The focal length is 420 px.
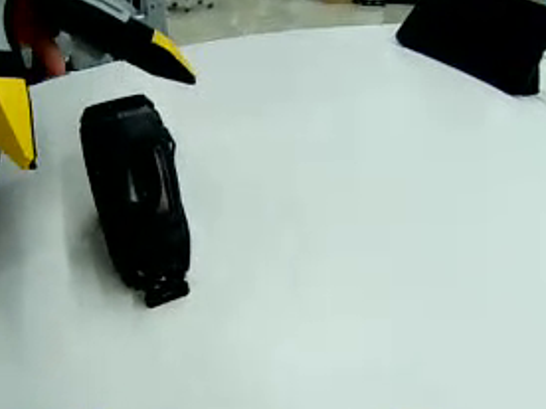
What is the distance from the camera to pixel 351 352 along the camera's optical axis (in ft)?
0.612

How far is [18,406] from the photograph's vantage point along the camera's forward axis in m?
0.152

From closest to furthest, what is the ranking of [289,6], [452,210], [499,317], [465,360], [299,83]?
[465,360] < [499,317] < [452,210] < [299,83] < [289,6]

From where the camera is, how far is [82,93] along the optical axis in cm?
43.9

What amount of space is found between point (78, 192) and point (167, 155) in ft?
0.399

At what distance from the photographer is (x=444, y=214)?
26.8 centimetres

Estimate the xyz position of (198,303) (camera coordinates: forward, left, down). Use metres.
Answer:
(0.208, 0.037, 0.050)

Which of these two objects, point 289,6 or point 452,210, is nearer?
point 452,210

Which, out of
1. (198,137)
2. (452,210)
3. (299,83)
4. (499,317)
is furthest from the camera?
(299,83)

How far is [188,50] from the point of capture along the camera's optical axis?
0.547 metres

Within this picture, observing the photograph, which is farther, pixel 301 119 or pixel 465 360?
pixel 301 119

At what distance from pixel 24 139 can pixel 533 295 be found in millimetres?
285

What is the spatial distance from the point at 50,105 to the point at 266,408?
0.408 meters

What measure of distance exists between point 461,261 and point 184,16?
13.382 feet

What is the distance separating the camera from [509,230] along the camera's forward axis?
10.13 inches

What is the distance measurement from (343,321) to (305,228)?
7.1cm

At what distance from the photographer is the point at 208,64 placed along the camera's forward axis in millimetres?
499

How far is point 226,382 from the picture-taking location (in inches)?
6.81

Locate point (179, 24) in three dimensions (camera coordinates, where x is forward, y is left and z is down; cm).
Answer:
(347.9, 80.5, -163.4)

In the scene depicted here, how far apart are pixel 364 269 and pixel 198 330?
9.7 cm

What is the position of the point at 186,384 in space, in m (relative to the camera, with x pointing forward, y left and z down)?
(0.171, 0.037, 0.079)

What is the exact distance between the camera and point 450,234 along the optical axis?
0.253 meters

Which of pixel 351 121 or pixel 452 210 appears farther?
pixel 351 121
